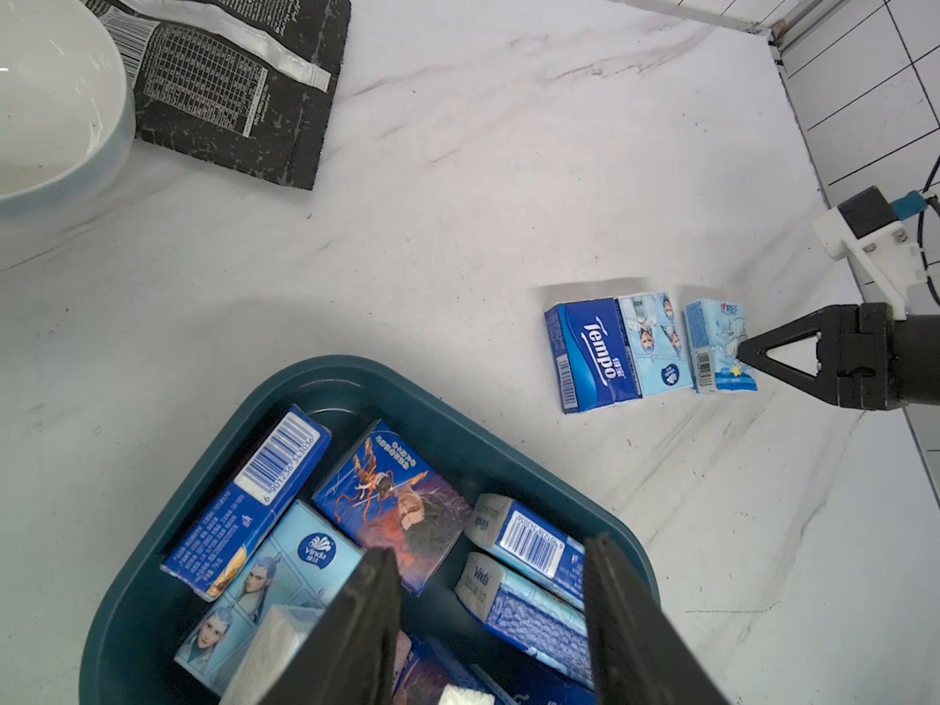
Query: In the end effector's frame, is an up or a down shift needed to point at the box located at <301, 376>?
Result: down
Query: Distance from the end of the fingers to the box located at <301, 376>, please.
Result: 14.2 cm
